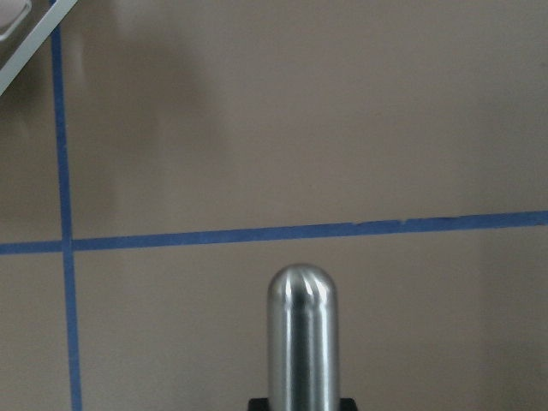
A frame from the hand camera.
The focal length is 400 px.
- Give the depth of point (527, 122) relative to the camera.
- 11 in
- How far does point (355, 142) lie from the point of view of this shot?
- 12 in
- Answer this for the image: point (447, 308) closer to the camera than point (98, 84)?
- Yes
- Can you tell if point (394, 154) is more than 20 in away from the camera?
- No
- What's the distance to point (518, 110) from the camera position?
- 11 in
- Give me the depth of point (413, 335).
- 11 in
